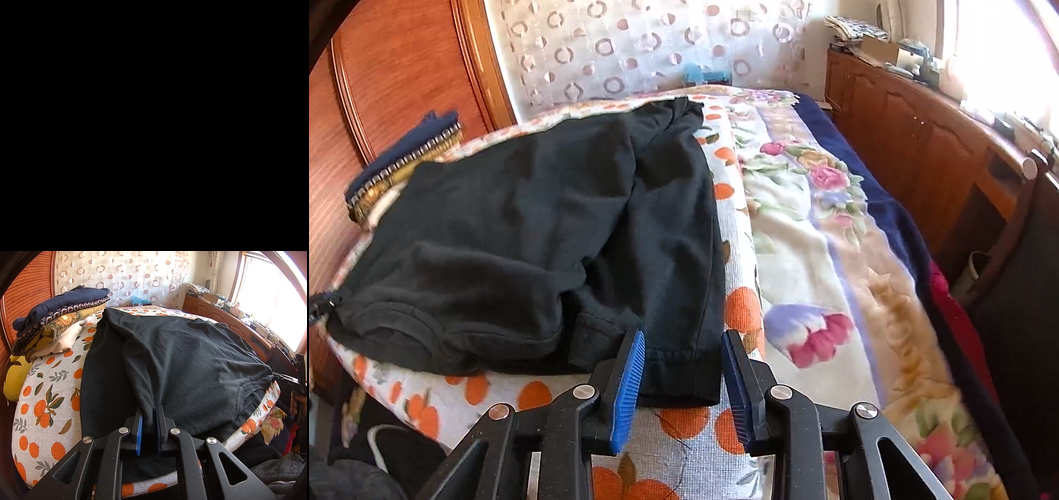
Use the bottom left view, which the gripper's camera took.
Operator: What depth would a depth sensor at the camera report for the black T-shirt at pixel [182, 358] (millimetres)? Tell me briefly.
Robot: About 186 millimetres from the camera.
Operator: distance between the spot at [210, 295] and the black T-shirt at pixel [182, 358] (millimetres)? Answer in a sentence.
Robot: That's roughly 1970 millimetres.
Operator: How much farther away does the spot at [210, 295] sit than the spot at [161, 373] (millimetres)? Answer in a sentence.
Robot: It's 1202 millimetres farther away.
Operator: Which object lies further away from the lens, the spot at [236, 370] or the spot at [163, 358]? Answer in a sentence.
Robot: The spot at [236, 370] is farther.
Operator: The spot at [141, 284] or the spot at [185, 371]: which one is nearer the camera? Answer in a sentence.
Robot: I'd say the spot at [185, 371].
